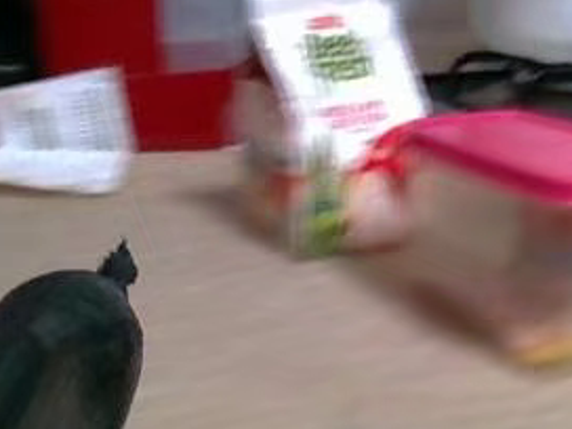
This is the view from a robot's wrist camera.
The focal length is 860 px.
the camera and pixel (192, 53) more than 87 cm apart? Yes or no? no
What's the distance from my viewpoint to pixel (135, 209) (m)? I'd estimate 0.412 m.
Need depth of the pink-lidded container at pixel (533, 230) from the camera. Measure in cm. Estimated at 24.8 cm.
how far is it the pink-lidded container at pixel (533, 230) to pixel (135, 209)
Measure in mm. Looks like 218 mm.
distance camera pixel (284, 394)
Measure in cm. The depth is 24.8 cm.
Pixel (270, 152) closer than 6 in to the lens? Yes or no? no
